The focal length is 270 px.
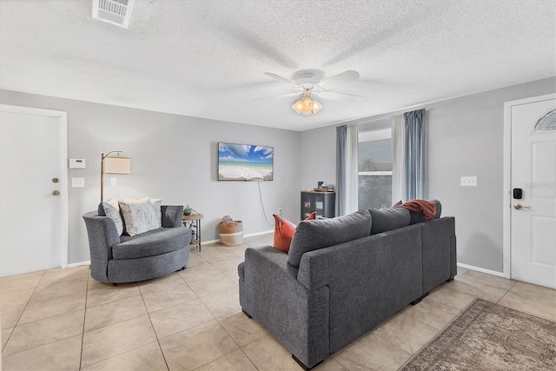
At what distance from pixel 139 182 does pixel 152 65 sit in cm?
213

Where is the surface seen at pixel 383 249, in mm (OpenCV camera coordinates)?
(874, 532, 2244)

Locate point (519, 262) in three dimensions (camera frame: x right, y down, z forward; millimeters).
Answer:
(2885, 922, 3230)

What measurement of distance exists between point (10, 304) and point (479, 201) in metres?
5.40

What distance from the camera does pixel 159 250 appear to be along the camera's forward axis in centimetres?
322

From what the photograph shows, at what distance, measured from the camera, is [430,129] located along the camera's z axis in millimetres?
3975

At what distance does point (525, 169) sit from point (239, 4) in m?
3.58

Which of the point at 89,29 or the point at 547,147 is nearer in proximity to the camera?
the point at 89,29

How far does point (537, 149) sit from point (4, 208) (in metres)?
6.40

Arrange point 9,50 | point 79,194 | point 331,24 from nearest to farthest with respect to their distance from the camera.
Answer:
point 331,24, point 9,50, point 79,194

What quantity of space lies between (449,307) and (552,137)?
221 cm

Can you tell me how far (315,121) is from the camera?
17.0ft

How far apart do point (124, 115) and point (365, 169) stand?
4.09 metres

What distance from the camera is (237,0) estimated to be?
176 cm

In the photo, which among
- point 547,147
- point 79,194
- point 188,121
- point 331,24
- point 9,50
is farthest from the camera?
point 188,121

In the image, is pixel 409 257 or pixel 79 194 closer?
pixel 409 257

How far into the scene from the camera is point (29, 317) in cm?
242

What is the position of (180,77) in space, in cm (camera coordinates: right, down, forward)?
(-107, -118, 296)

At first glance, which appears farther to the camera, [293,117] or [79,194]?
[293,117]

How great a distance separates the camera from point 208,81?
3070 mm

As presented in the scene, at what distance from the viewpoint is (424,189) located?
4000 millimetres

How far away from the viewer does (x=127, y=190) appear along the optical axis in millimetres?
4105

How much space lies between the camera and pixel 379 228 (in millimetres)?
2393
